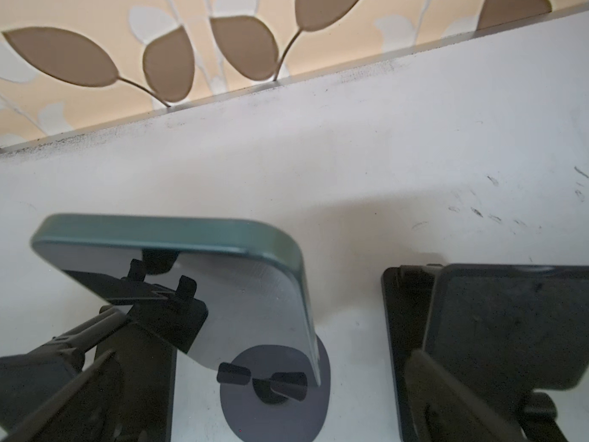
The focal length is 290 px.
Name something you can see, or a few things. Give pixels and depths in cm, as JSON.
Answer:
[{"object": "phone stand", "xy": [271, 424], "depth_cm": 21.1}]

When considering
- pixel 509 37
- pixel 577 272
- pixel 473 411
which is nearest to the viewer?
pixel 473 411

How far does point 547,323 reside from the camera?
0.136 metres

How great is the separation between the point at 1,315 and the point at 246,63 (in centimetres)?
38.2

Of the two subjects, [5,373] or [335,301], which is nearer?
[5,373]

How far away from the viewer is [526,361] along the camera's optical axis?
0.481 feet

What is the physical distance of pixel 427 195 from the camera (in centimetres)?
28.2

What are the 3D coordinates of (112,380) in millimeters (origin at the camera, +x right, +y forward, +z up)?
(-57, 87, -47)

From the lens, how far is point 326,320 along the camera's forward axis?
240mm

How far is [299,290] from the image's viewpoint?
6.7 centimetres

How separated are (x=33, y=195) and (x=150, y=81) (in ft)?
0.661

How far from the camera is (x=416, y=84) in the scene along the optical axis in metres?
0.346

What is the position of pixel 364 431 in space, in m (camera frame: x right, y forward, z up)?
(0.045, 0.208, -0.132)

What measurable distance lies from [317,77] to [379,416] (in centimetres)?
33.9

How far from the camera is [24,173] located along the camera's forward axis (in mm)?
345

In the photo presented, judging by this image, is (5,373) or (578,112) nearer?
(5,373)

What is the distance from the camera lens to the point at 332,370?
225mm

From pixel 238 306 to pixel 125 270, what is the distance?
3.1 centimetres
